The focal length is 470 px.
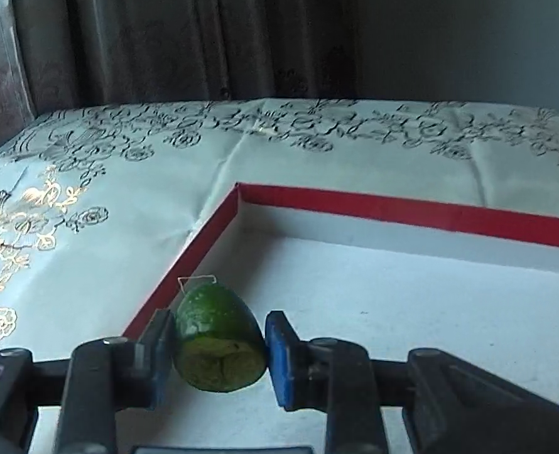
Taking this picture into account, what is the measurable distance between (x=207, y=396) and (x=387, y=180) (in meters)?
0.21

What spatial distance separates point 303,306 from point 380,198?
7.7cm

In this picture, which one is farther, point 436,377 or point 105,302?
point 105,302

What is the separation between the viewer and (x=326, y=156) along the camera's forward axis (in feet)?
1.25

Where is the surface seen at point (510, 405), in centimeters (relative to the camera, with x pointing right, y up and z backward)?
(4.2, -3.1, -7.2)

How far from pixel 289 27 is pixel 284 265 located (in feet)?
2.82

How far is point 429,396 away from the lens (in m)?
0.08

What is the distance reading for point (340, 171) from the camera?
361 millimetres

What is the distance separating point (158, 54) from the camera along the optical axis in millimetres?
661

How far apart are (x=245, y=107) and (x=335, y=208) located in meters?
0.25

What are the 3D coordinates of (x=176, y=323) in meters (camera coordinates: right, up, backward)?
(-0.029, -0.027, -0.129)

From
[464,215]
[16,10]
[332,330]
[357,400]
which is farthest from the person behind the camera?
[16,10]

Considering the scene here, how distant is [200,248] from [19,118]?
0.45m

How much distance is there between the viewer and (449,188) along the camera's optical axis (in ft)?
1.09

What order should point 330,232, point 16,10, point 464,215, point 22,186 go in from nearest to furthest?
point 464,215 < point 330,232 < point 22,186 < point 16,10

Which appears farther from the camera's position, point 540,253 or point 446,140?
point 446,140

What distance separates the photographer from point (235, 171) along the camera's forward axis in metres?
0.37

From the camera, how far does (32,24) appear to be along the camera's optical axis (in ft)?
1.62

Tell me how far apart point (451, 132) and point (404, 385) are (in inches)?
14.10

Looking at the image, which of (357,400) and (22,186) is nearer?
(357,400)

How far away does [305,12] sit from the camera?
3.223 feet

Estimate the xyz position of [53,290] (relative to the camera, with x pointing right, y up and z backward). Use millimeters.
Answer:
(-139, -41, -267)

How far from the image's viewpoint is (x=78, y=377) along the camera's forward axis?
82mm
